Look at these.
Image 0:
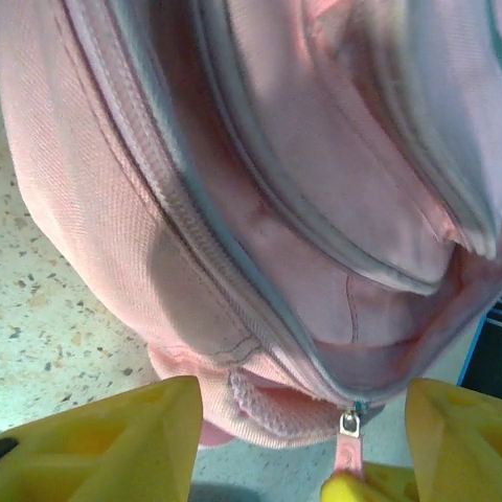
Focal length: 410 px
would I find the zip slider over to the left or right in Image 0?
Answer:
right
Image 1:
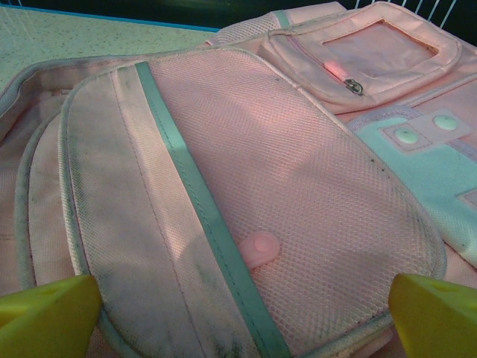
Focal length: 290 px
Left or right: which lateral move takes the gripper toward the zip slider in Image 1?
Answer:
right
